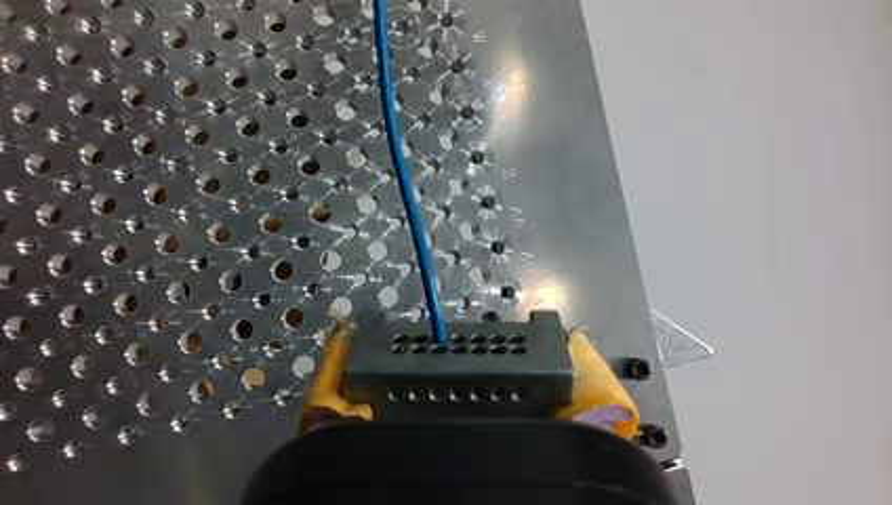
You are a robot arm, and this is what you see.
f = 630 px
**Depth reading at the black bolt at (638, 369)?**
From where the picture was taken, the black bolt at (638, 369) is about 280 mm away.

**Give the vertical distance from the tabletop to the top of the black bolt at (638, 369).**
The top of the black bolt at (638, 369) is 20 mm above the tabletop.

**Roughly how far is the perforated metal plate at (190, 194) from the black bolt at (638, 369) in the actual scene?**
The distance from the perforated metal plate at (190, 194) to the black bolt at (638, 369) is 202 mm.

